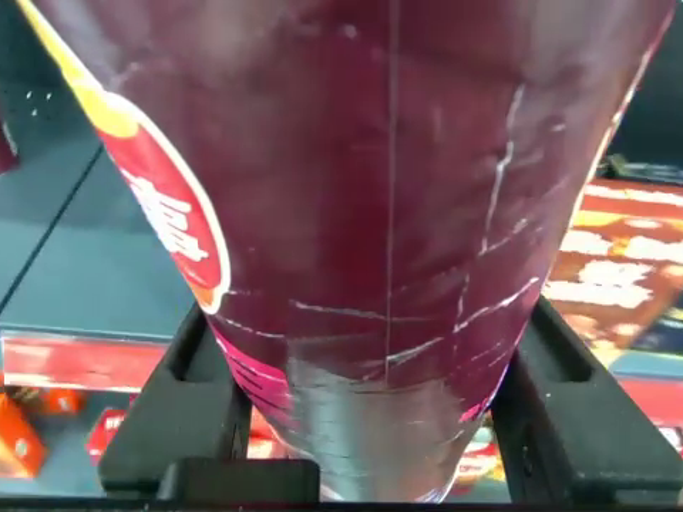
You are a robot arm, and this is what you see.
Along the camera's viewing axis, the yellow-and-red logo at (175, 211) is 5.2 cm out.
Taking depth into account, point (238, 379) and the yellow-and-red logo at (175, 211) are 4.1 cm apart.
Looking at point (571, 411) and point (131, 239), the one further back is point (131, 239).
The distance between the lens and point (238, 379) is 8.2 cm.
